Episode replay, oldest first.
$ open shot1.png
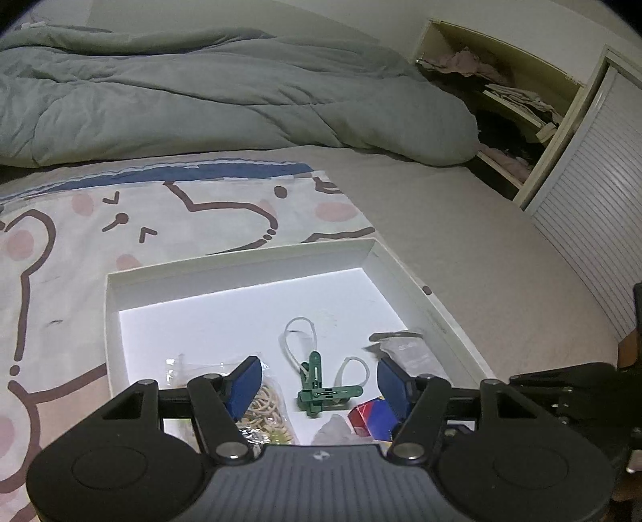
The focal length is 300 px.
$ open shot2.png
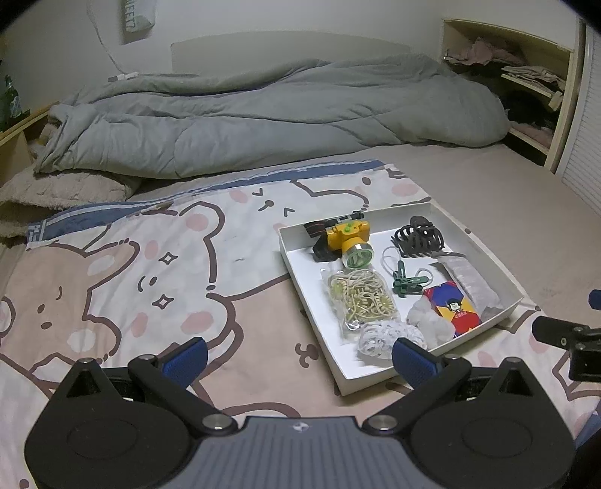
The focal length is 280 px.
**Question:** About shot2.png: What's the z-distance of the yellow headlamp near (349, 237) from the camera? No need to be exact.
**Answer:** About 17 inches.

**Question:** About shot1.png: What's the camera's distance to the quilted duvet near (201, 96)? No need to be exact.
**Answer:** About 19 inches.

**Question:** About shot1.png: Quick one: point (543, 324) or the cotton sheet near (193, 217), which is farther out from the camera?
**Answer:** Point (543, 324).

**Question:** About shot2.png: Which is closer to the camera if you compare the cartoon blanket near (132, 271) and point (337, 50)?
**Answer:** The cartoon blanket near (132, 271).

